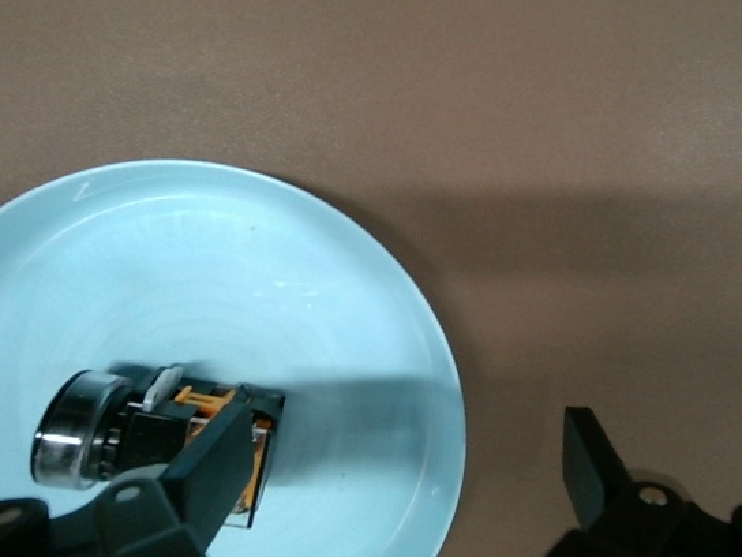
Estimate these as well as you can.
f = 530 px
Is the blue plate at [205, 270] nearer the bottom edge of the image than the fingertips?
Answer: No.
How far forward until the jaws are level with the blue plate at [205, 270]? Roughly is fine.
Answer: 2 cm or so.
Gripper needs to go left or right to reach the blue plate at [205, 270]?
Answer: Left, as far as I can tell.
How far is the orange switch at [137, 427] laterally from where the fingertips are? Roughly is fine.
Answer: 8 cm to the left, approximately.
